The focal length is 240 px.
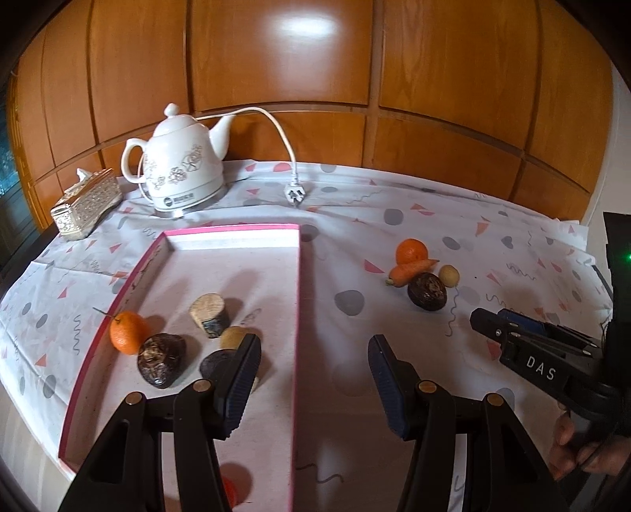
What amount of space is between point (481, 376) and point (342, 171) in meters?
0.407

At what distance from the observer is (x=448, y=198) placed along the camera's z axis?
1.401 ft

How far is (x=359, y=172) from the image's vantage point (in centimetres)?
44.1

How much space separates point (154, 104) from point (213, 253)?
0.459 m

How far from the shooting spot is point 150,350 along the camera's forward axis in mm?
147

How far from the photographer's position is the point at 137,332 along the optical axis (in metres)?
0.164

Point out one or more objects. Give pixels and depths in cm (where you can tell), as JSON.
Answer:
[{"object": "white kettle", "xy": [178, 169], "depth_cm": 31.4}, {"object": "dark wrinkled fruit", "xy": [162, 364], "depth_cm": 14.6}, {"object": "pink-rimmed tray", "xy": [293, 299]}, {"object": "small yellowish fruit", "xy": [233, 337], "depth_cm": 17.2}, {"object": "red tomato", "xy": [229, 490]}, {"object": "silver tissue box", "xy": [85, 205]}]

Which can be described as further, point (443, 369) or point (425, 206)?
point (425, 206)

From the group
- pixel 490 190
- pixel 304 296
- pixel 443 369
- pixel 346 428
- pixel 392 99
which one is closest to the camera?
pixel 346 428

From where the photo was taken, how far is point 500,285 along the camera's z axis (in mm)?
261

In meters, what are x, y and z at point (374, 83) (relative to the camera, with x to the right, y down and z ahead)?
(0.114, -0.359, 0.340)

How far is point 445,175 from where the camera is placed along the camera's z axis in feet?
1.441

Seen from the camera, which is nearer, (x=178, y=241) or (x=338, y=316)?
(x=338, y=316)

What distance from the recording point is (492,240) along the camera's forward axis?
331 millimetres

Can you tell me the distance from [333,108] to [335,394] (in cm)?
46.7

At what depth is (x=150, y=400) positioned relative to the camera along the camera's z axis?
0.217ft

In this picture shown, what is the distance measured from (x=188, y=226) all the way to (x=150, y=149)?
161 millimetres

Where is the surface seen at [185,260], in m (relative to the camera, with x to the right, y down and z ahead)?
(-0.158, -0.017, 0.271)
